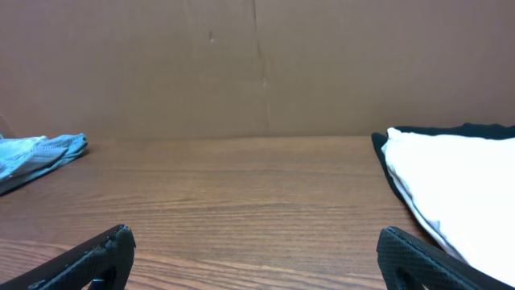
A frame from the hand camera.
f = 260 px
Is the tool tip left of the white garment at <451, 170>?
yep
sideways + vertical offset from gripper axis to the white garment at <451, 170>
right by 11.4 inches, then down by 4.9 inches
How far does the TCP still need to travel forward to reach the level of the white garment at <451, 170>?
roughly 10.4 inches
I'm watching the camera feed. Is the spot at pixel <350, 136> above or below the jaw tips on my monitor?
above
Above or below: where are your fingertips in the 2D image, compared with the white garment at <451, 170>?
below
